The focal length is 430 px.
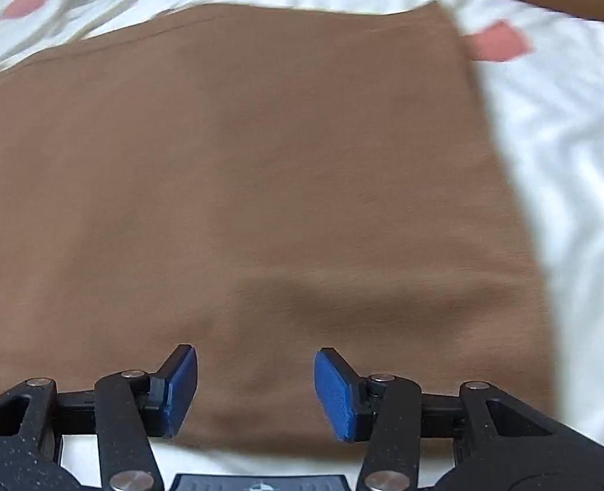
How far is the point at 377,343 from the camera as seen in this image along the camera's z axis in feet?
0.588

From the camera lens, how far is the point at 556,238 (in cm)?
20.5

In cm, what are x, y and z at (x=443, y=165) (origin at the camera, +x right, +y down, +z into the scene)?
(7.5, -4.2, 21.8)

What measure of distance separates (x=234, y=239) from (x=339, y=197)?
0.189ft

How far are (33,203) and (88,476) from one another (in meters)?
0.191

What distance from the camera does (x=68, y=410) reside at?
0.079m

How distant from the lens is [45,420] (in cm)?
6.8

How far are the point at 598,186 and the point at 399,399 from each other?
218 millimetres

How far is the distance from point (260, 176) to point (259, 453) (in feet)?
0.471

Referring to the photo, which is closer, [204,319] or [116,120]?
[204,319]

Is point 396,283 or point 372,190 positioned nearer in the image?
point 396,283

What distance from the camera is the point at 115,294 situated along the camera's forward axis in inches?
8.30

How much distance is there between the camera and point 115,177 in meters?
0.258

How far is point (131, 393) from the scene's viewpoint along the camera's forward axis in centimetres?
8.3

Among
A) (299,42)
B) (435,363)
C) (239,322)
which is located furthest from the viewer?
(299,42)

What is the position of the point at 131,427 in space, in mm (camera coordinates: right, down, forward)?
(-30, 33, 70)

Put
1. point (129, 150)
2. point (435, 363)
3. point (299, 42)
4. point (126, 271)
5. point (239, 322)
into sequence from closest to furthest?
point (435, 363) < point (239, 322) < point (126, 271) < point (129, 150) < point (299, 42)

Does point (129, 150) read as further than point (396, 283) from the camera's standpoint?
Yes

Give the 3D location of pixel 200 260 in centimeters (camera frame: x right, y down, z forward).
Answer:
(-5.1, 0.8, 21.4)

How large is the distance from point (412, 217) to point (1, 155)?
1.070ft

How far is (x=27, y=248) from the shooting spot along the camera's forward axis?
23.9cm

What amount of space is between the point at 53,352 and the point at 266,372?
0.115 m

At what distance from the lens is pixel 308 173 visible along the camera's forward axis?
23.4 centimetres
